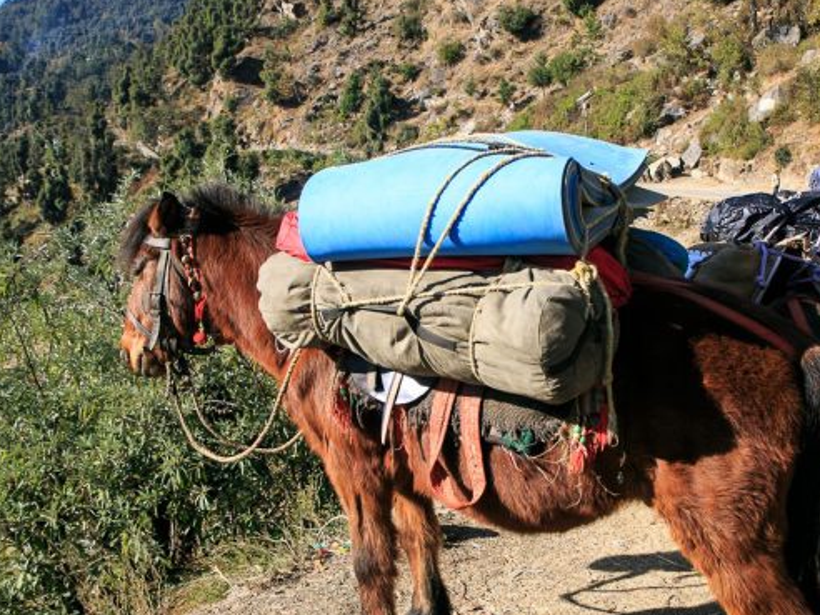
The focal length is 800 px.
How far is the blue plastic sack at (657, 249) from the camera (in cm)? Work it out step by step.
Edge pixels: (625, 246), (689, 260)
Physical span ~ 28.9 cm
Span in pixels = sqrt((689 - 625)**2 + (260 - 246)**2) = 66 px
Depth = focal length * physical span / span in pixels = 800 * 28.9 / 66 = 350.3 cm
